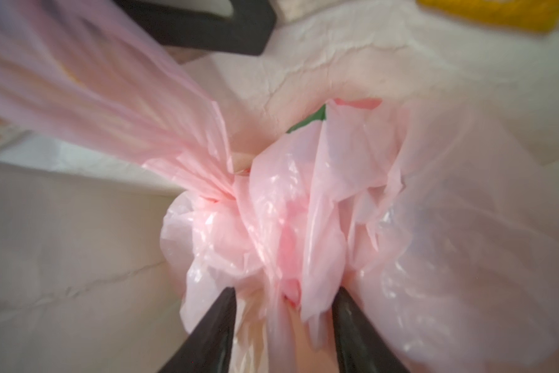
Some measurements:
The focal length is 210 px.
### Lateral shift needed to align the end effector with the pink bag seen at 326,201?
0.016m right.

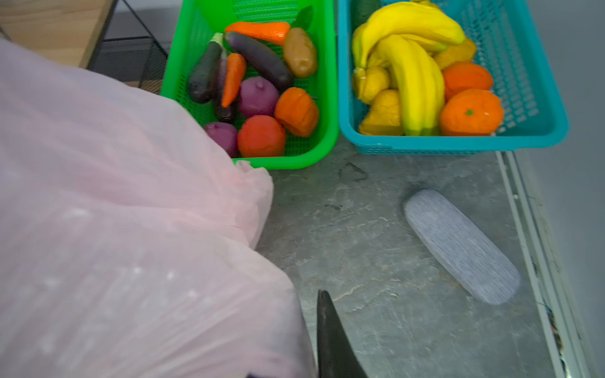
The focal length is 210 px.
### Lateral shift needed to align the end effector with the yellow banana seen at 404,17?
0.141m right.

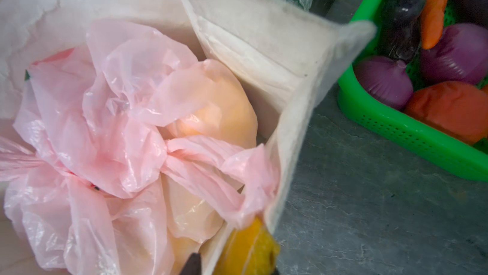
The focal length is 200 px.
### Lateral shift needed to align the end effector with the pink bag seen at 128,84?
0.058m left.

